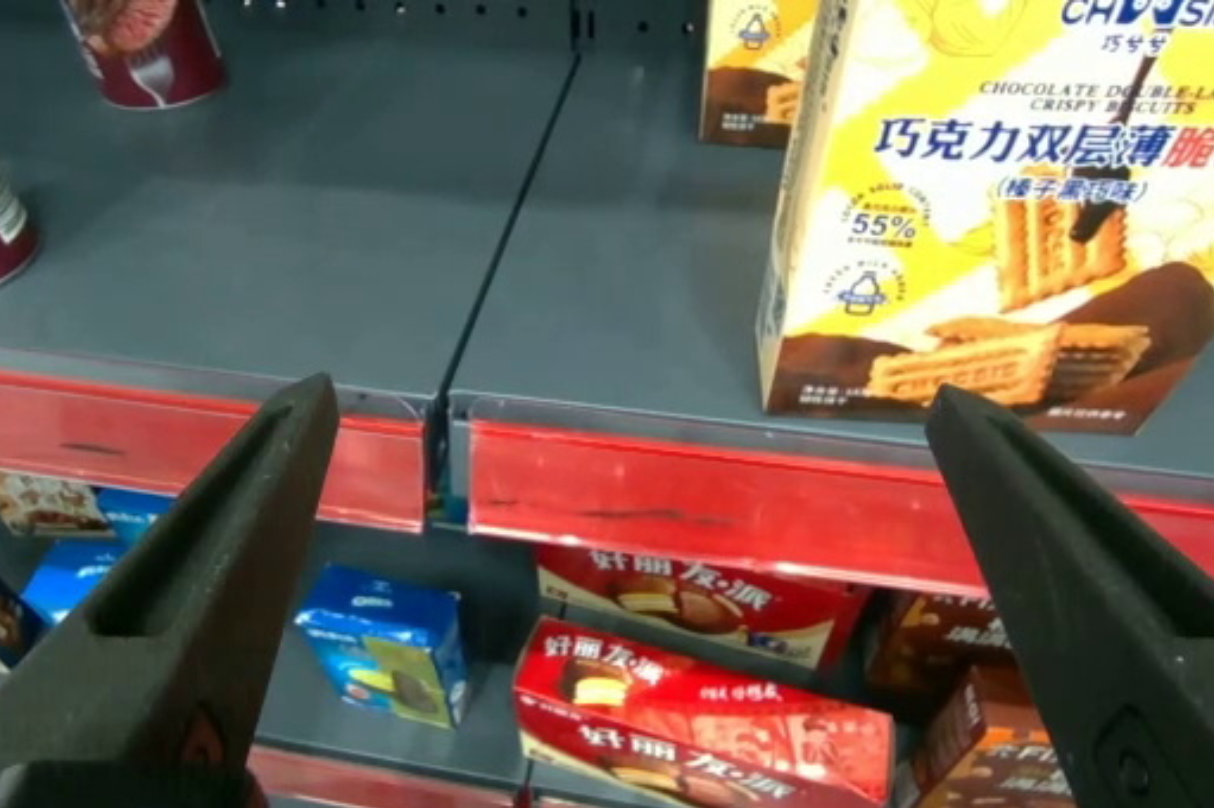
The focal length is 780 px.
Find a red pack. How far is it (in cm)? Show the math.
Position in the image: (747, 749)
Edges: (516, 684), (886, 790)
Size in the image = √((886 − 516)² + (790 − 684)²) = 385 px
Actual size ≈ 24.1 cm
Distance from the camera = focal length × actual size / size in the image = 780 × 24.1 / 385 = 48.8 cm
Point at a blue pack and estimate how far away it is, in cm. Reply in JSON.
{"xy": [77, 562], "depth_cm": 55.0}
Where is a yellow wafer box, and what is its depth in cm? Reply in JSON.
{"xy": [1070, 155], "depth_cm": 18.2}
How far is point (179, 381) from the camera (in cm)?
27.9
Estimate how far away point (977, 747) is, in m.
0.453
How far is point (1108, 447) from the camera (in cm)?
24.9
